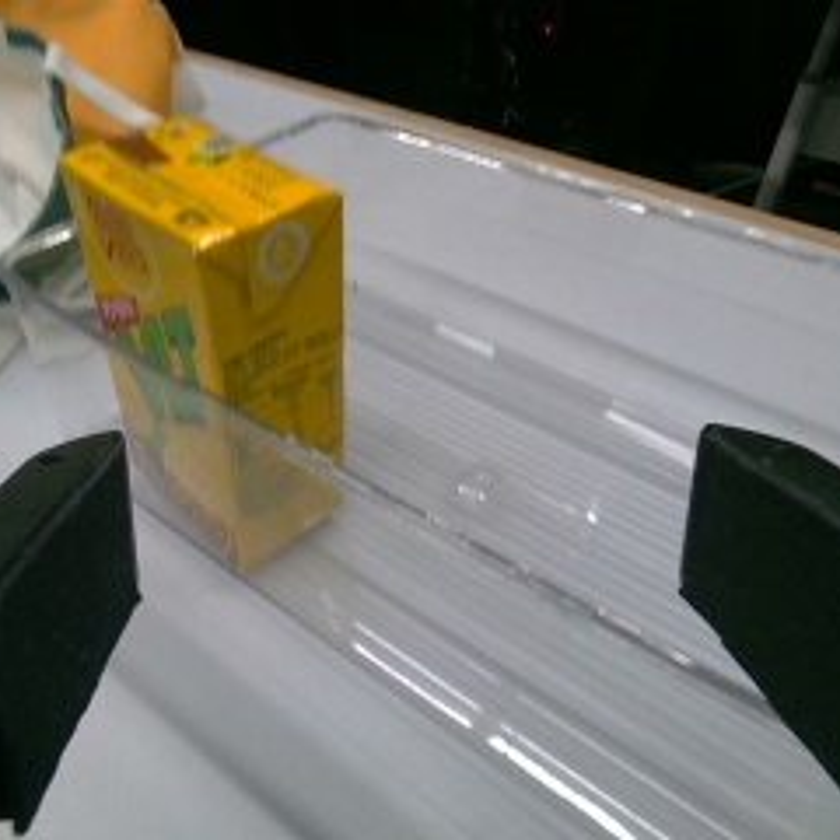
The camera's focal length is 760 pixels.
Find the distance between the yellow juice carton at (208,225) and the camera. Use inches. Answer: 6.3 inches.
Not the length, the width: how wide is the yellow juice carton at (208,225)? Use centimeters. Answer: 6.1 centimeters.
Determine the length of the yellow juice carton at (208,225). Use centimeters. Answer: 11.2 centimeters.
